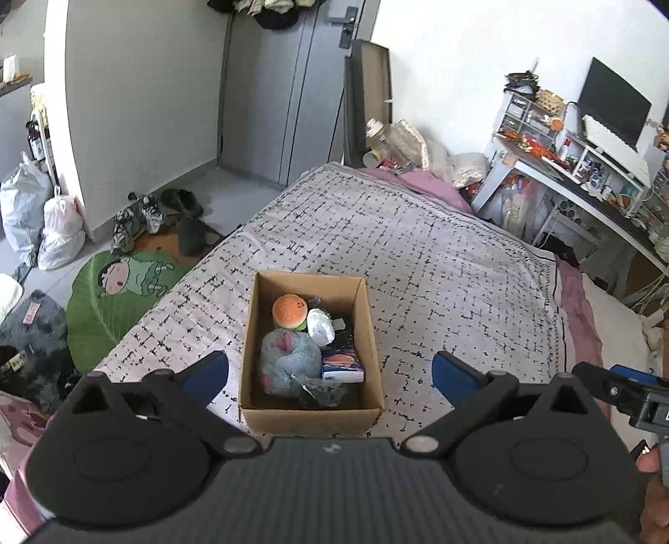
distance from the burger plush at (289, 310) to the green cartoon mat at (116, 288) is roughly 92.3 cm
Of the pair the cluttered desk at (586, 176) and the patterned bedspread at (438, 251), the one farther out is the cluttered desk.
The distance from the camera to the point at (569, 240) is 111.6 cm.
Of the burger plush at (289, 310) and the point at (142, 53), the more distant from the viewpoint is the point at (142, 53).
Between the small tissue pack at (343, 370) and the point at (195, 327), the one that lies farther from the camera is the point at (195, 327).
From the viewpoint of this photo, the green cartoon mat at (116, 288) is 96.3 cm away.
